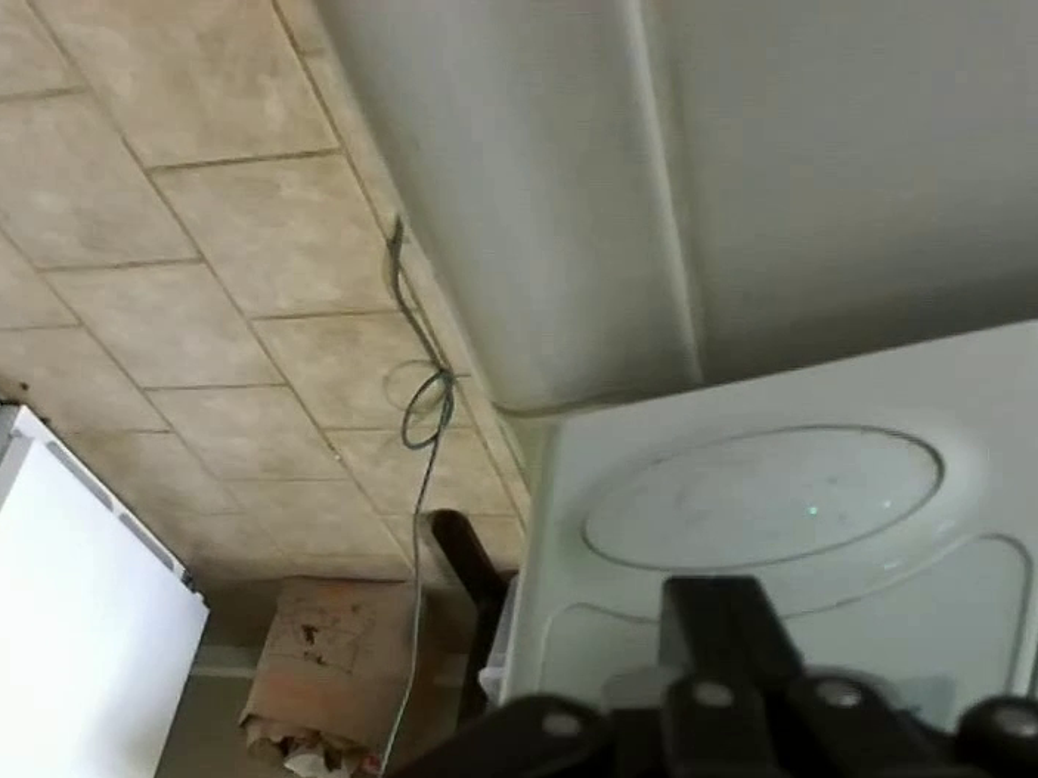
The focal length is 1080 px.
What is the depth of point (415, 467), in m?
2.138
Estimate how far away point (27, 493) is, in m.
2.145
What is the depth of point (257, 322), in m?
1.814
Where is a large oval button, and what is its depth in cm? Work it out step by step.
Position in the image: (759, 499)
Endpoints: (584, 526), (939, 470)
Apparent size = sqrt((939 - 584)^2 + (526 - 470)^2) = 359 px
Real size: about 6.3 cm
Distance from the camera = focal length * real size / apparent size = 1080 * 6.3 / 359 = 19.0 cm
